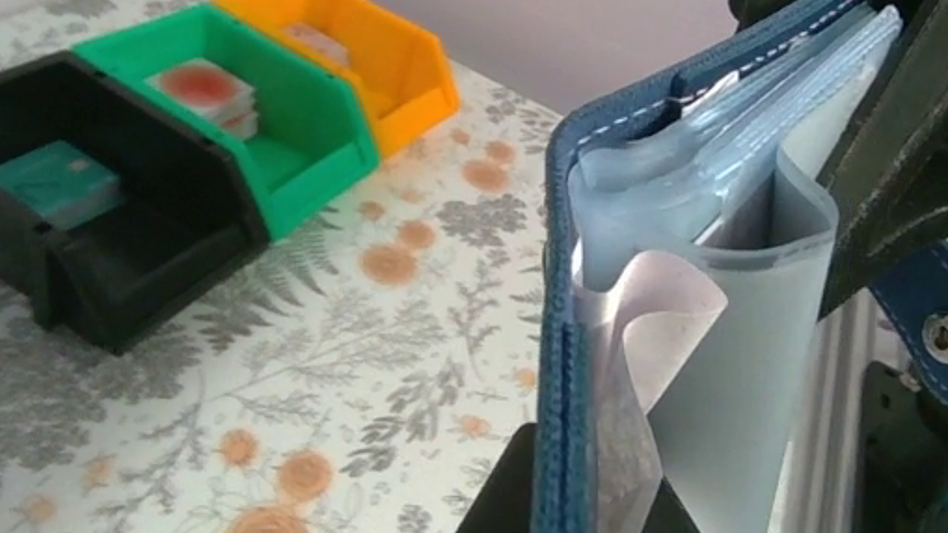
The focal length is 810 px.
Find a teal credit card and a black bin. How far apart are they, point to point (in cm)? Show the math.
Teal credit card: pixel (56, 179), depth ≈ 51.2 cm
Black bin: pixel (161, 226), depth ≈ 53.4 cm
Difference across the image ≈ 6.4 cm
Depth difference = 53.4 − 51.2 = 2.2 cm
Total distance = √(difference across the image² + depth difference²) = √(6.4² + 2.2²) = 6.8 cm
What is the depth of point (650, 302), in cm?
7.5
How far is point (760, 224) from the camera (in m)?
0.092
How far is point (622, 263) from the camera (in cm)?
7.6
